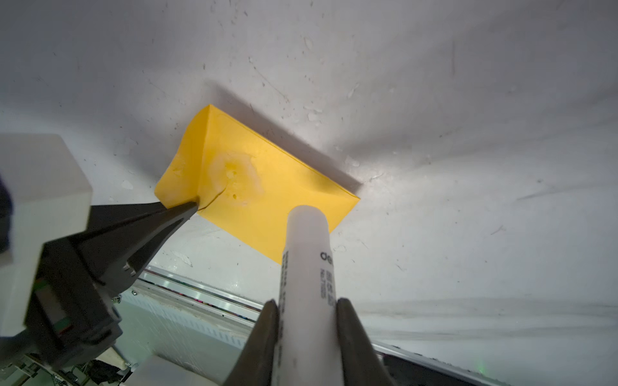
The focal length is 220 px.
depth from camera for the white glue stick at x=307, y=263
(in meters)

0.090 meters or so.

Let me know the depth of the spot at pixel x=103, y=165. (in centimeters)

I'd estimate 22.1 centimeters.

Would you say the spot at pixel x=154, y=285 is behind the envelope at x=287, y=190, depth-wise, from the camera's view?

yes

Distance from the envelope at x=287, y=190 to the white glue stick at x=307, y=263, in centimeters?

Just about 7.3 centimeters.

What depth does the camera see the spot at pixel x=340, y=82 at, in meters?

0.119 meters.

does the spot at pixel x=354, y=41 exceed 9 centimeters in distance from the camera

yes

